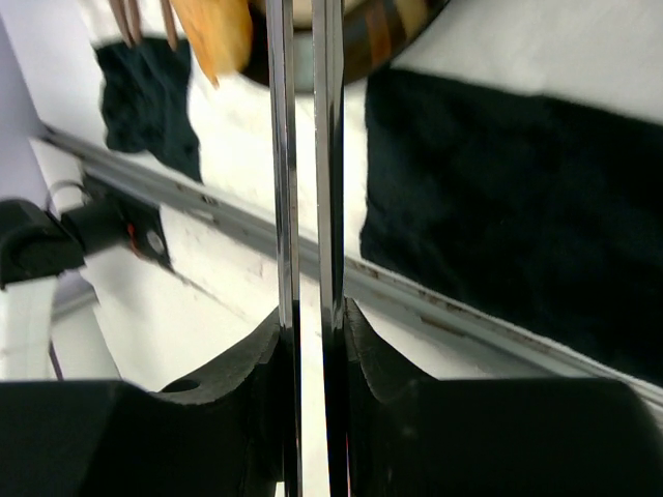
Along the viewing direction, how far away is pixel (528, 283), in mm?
roughly 188 millimeters
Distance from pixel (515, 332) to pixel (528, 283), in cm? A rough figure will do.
roughly 4 centimeters
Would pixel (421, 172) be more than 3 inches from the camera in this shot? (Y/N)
Y
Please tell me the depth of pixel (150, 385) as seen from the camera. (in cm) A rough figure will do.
roughly 81 centimeters
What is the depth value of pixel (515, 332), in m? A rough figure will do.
roughly 0.21 meters
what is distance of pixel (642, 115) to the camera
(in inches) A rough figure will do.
roughly 5 inches
